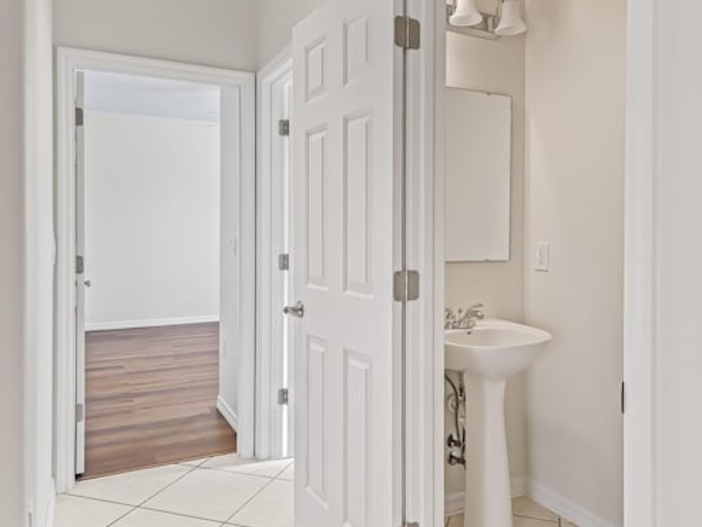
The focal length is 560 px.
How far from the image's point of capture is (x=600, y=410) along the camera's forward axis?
226 cm

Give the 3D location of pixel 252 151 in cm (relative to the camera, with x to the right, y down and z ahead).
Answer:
(-54, -62, 307)

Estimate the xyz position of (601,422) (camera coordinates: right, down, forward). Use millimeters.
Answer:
(1016, 642, 2250)

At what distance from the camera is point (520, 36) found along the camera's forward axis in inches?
98.6

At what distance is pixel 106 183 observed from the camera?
6901 millimetres

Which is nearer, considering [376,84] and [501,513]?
[376,84]

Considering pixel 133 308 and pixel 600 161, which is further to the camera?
pixel 133 308

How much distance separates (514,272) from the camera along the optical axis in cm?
258

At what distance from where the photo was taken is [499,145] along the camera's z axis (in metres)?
2.49

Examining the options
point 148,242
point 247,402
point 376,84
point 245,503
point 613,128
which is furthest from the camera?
point 148,242

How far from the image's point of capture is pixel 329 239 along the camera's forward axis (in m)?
1.93

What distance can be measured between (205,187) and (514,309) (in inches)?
228

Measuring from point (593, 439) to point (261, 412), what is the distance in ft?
5.54

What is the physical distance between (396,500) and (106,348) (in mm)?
5046

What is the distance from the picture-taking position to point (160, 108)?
21.8ft

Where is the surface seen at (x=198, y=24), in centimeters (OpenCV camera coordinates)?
(-82, -129, 298)

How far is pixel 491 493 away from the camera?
218 cm

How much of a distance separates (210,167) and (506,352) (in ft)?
20.5

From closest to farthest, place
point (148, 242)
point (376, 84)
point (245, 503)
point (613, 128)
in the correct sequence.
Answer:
point (376, 84) < point (613, 128) < point (245, 503) < point (148, 242)

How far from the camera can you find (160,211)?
728 cm

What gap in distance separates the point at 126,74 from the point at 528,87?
2.03m

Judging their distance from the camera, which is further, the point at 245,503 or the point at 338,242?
the point at 245,503

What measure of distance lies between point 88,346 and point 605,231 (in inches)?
212
